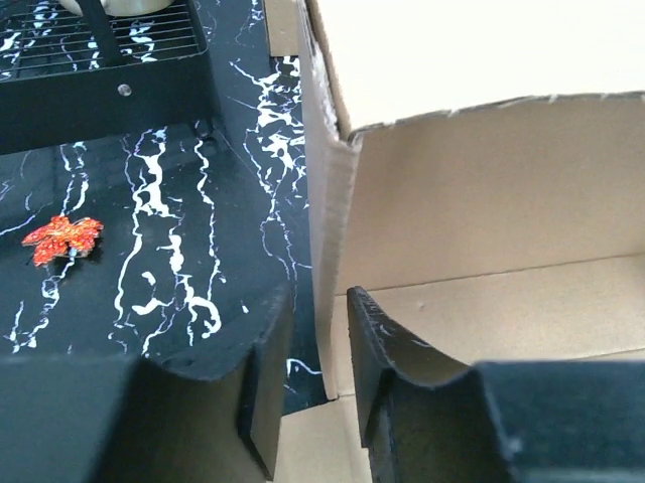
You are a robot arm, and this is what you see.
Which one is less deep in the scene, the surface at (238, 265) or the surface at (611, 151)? the surface at (611, 151)
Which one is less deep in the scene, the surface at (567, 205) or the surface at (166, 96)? the surface at (567, 205)
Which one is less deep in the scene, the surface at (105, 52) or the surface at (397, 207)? the surface at (397, 207)
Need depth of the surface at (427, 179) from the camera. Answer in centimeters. 17.7 cm
